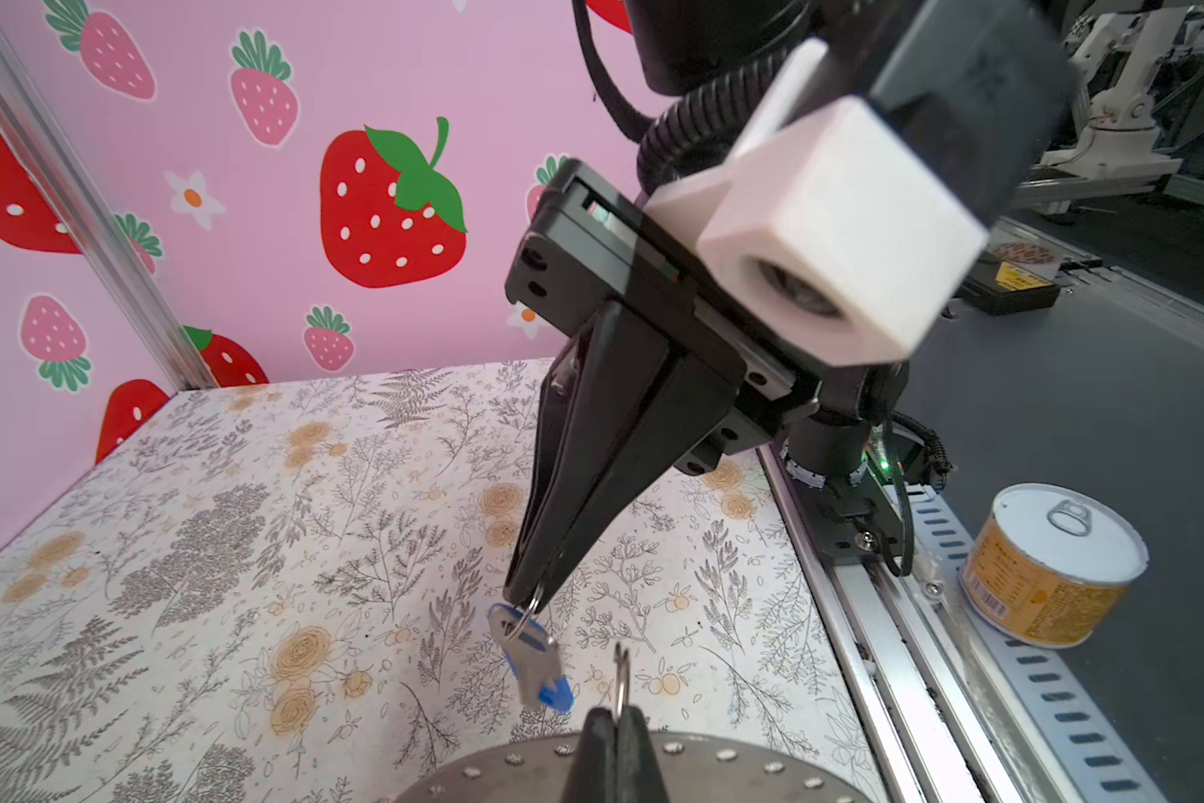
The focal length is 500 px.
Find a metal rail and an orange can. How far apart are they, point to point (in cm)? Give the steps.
Metal rail: at (891, 674), depth ≈ 31.5 cm
Orange can: at (1051, 565), depth ≈ 28.9 cm
Difference in the image plane ≈ 10.4 cm
Depth difference = 31.5 - 28.9 = 2.6 cm
Straight-line distance = sqrt(difference in the image plane^2 + depth difference^2) = sqrt(10.4^2 + 2.6^2) = 10.7 cm
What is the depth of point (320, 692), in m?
0.34
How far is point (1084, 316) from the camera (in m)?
0.61
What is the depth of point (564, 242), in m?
0.13
